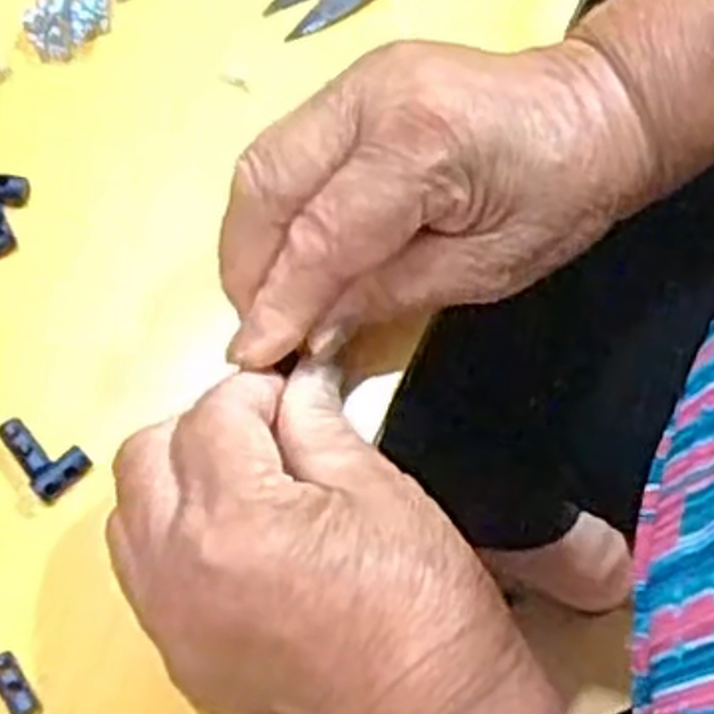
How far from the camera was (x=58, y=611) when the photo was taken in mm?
351

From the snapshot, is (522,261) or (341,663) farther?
(522,261)

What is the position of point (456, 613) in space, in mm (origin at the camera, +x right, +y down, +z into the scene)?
(25, 64, 298)

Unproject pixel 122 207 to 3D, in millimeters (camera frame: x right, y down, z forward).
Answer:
(-73, -46, 390)

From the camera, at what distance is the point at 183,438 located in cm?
31.9

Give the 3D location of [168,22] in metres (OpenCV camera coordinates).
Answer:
(-0.061, -0.109, 0.410)

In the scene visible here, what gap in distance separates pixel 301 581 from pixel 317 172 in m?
0.105

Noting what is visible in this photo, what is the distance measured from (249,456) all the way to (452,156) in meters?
0.091

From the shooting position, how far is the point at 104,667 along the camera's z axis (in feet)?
1.137

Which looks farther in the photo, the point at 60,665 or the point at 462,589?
the point at 60,665

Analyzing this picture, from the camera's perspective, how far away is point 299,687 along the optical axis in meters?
0.301

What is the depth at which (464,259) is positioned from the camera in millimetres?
333

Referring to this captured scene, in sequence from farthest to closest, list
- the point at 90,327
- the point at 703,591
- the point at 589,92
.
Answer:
1. the point at 90,327
2. the point at 589,92
3. the point at 703,591

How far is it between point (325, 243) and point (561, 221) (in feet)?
0.216

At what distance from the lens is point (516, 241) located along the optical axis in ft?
1.087

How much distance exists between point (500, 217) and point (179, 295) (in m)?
0.108

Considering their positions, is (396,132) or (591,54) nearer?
(396,132)

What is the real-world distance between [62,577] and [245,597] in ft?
0.281

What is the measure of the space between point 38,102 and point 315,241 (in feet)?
0.442

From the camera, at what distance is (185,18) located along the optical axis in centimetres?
40.9

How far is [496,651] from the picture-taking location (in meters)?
0.296

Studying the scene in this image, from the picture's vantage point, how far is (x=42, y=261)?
385mm

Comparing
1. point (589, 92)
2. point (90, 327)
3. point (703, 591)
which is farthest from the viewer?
point (90, 327)
